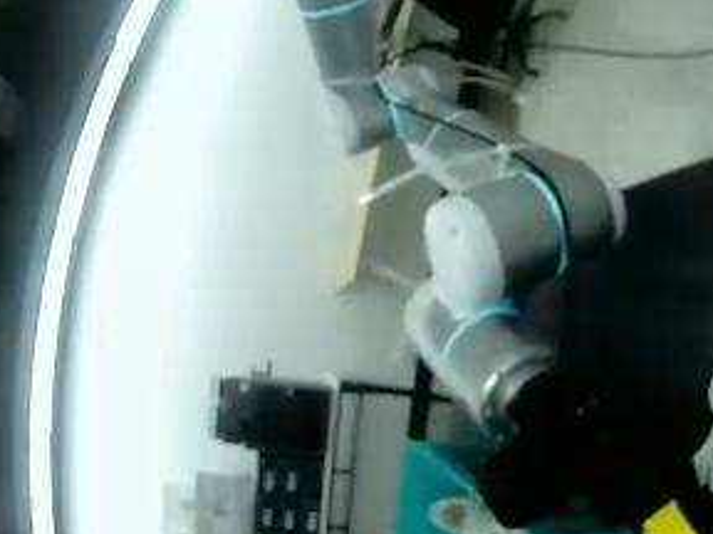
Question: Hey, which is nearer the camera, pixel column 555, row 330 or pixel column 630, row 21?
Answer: Pixel column 555, row 330

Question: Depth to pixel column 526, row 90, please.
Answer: 2.83 metres

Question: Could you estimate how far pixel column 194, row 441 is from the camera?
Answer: 3.03 metres

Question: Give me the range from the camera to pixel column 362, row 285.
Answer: 3.35 metres

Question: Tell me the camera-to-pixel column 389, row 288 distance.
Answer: 3.40 metres

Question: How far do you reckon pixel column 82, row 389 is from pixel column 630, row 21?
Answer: 3.57 metres

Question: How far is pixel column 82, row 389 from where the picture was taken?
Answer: 2.95 metres

